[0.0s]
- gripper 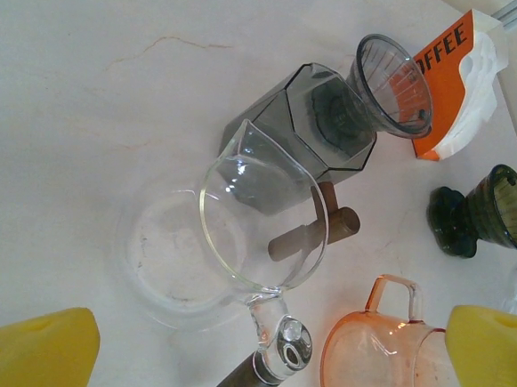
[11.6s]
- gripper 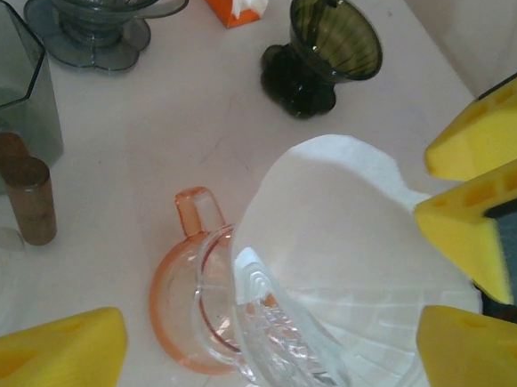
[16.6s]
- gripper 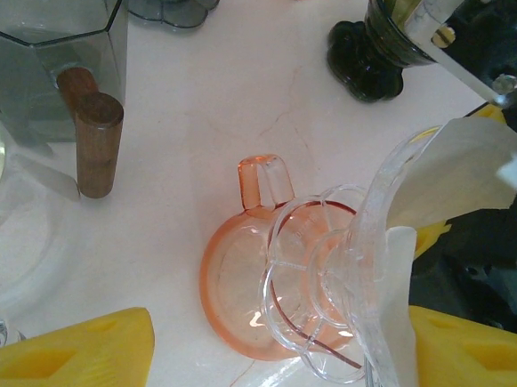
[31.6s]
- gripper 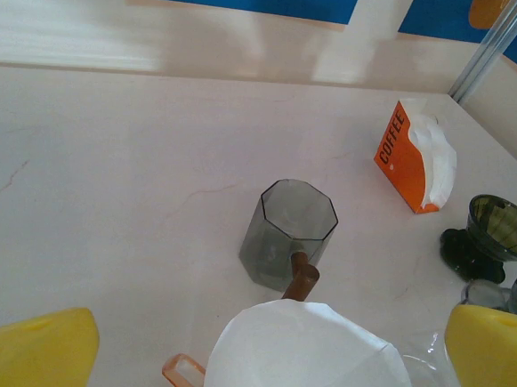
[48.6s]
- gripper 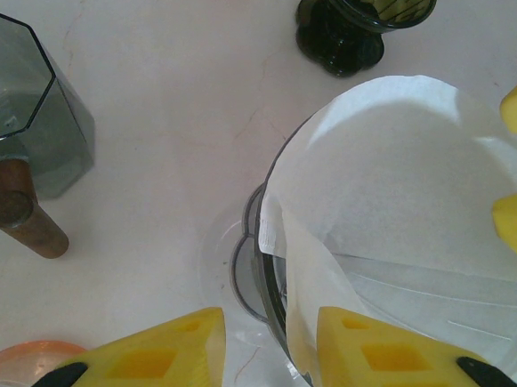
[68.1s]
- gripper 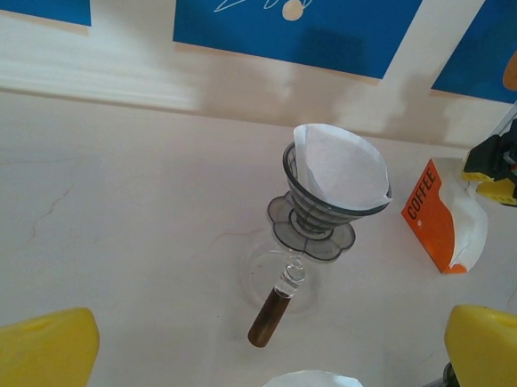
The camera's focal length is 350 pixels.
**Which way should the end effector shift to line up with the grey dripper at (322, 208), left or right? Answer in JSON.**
{"value": "right"}

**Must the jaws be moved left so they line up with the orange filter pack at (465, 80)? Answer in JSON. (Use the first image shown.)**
{"value": false}

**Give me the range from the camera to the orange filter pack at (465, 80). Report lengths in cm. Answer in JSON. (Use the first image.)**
{"value_cm": 39.5}

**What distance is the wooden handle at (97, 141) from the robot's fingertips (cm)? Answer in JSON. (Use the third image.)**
{"value_cm": 11.6}

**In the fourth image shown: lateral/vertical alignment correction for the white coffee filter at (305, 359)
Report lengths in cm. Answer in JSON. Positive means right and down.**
{"right_cm": 1.9, "down_cm": 8.6}

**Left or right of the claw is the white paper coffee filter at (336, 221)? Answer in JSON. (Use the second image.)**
{"value": "right"}

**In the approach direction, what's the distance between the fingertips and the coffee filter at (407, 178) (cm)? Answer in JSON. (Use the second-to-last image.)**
{"value_cm": 5.6}

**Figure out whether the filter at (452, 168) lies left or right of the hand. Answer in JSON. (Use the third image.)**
{"value": "right"}

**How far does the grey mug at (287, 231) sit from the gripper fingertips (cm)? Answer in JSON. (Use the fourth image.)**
{"value_cm": 26.9}

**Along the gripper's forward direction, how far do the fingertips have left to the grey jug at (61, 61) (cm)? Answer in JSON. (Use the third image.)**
{"value_cm": 9.6}

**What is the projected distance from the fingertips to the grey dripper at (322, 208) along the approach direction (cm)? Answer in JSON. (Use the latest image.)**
{"value_cm": 18.7}

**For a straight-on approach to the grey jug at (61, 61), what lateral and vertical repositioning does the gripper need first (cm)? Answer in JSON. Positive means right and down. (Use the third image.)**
{"right_cm": -9.3, "down_cm": -5.8}

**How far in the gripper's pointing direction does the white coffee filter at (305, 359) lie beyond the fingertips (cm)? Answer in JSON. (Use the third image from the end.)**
{"value_cm": 5.8}

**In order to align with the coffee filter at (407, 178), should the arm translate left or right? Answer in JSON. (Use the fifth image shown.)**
{"value": "right"}

